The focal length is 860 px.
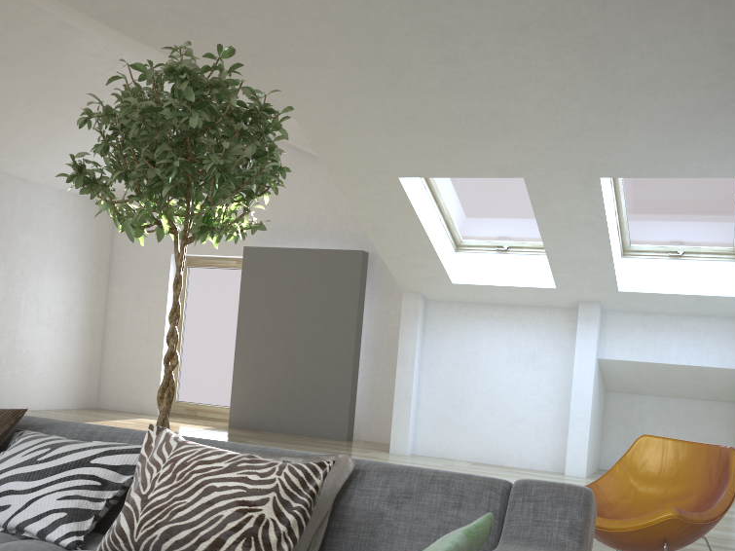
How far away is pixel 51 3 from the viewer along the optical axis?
6672mm

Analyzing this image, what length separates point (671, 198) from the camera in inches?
287

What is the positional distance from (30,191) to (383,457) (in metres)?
5.46

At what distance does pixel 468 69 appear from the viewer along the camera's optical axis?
5.87 m

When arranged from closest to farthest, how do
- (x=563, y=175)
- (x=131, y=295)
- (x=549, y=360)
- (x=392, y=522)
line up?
(x=392, y=522) → (x=563, y=175) → (x=549, y=360) → (x=131, y=295)

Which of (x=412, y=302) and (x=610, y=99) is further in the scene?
(x=412, y=302)

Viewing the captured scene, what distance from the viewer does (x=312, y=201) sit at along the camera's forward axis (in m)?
10.9

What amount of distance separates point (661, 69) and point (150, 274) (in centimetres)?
792

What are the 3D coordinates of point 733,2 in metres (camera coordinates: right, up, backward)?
(2.02, 1.50, -4.89)

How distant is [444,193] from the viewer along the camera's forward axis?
8.02m

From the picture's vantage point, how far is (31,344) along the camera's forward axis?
10.7m

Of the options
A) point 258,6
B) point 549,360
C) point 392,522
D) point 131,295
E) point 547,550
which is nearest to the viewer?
point 547,550

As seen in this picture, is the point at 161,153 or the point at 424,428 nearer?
the point at 161,153

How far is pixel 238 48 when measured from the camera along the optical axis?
623cm

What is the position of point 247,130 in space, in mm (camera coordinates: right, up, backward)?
(-429, 514, -3174)

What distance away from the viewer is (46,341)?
10.9 metres

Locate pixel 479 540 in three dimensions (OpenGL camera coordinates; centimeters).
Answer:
(24, -56, -179)

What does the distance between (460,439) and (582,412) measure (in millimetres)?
1330

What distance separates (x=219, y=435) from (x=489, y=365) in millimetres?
3049

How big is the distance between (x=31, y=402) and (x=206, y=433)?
2.63 metres

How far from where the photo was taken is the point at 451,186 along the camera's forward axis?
7.89 metres

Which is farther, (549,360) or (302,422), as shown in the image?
(302,422)

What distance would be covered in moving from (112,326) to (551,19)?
326 inches
